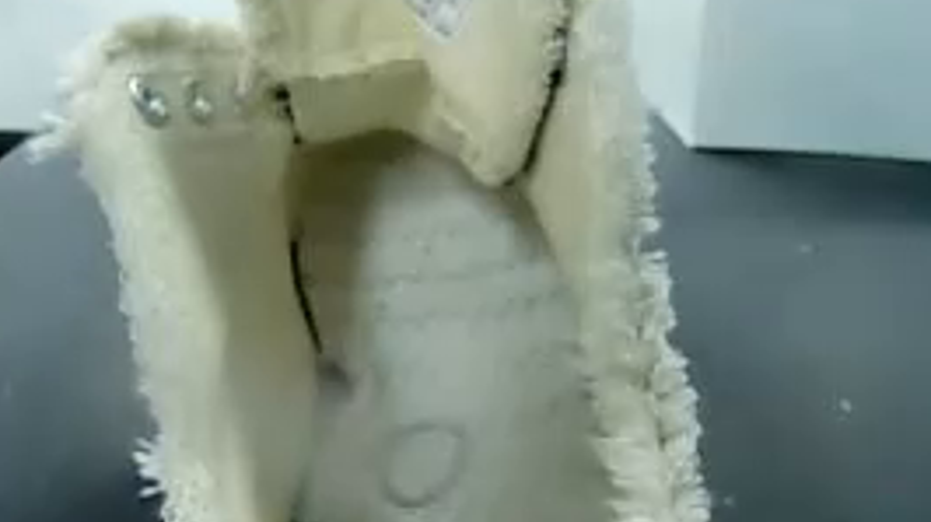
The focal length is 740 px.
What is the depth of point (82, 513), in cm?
14.9
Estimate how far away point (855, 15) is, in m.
0.296
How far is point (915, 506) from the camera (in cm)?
14.5
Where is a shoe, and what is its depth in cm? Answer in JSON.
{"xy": [376, 197], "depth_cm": 16.6}
